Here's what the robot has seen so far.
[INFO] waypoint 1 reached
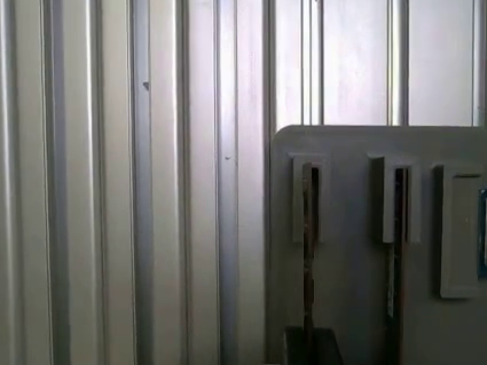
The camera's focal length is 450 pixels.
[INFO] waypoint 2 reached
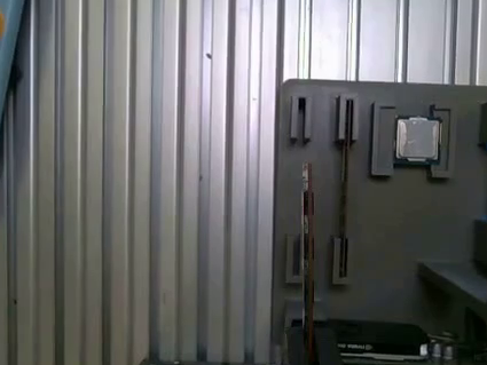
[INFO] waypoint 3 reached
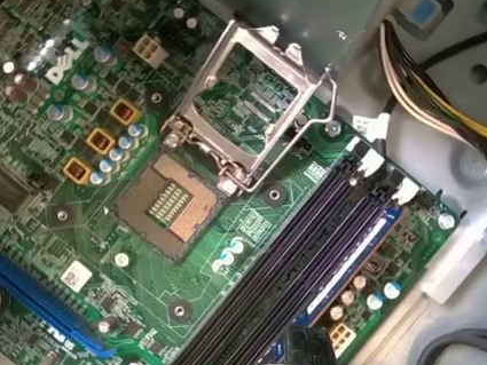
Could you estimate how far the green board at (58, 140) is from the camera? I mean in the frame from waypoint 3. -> 233 millimeters.
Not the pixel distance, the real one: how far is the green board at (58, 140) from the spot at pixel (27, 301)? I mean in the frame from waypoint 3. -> 80 millimeters.
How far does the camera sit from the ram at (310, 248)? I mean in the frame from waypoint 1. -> 190 millimeters.
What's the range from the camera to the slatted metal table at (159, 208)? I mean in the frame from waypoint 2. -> 375 millimeters.
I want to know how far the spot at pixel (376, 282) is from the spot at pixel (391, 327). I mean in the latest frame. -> 33 millimeters.
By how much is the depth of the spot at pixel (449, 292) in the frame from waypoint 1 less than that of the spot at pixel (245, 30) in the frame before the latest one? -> 184 millimeters.
